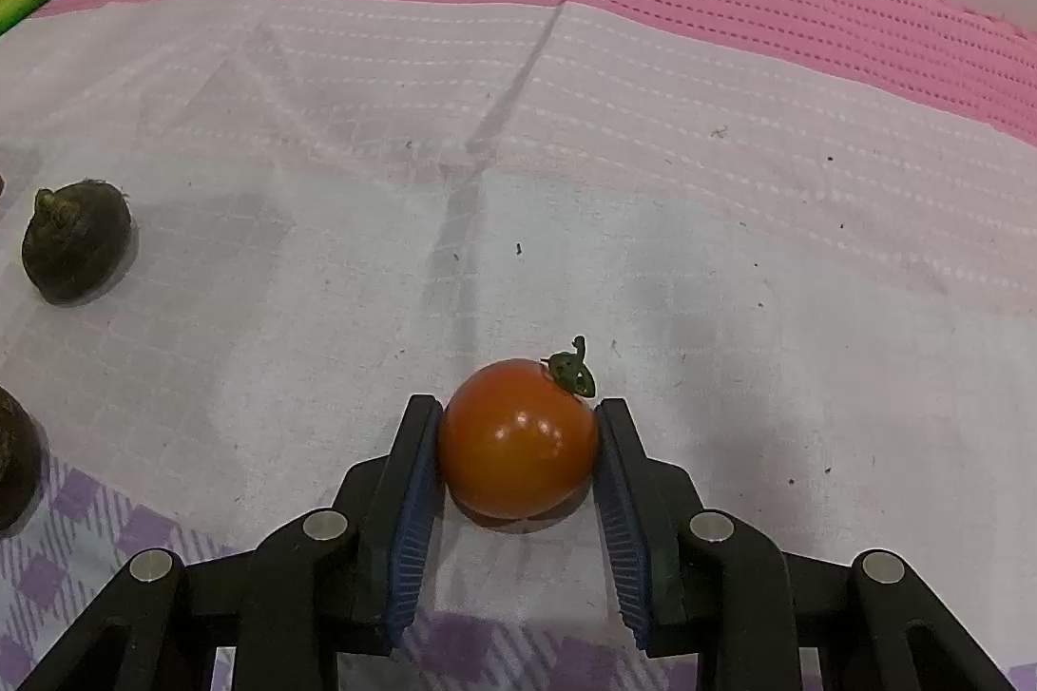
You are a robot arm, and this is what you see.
To narrow the gap between the dark brown fruit at pixel [74, 244] and the red-orange tomato at pixel [518, 442] by nudging only the red-orange tomato at pixel [518, 442], which side of the red-orange tomato at pixel [518, 442] do you touch, right or left, in the camera's view?
(A) left
(B) right
Answer: B
Would a gripper entering from the left border of the photo reach the dark brown fruit at pixel [74, 244] sooner than one entering from the right border?
(A) yes
(B) no
Answer: A
